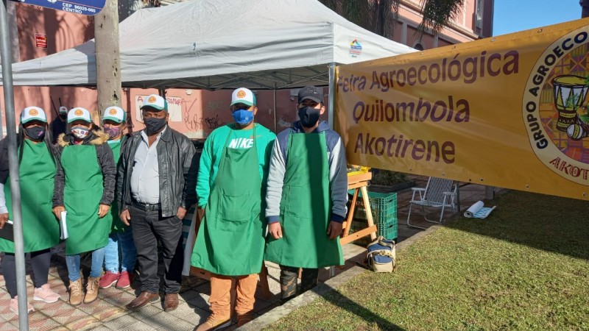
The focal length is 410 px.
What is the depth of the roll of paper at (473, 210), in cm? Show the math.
Edge pixels: (482, 200), (466, 217)
Real span ≈ 34.2 cm
Apparent span = sqrt((482 - 466)^2 + (217 - 200)^2) = 23 px
Depth = focal length * real span / apparent span = 410 * 34.2 / 23 = 609.7 cm
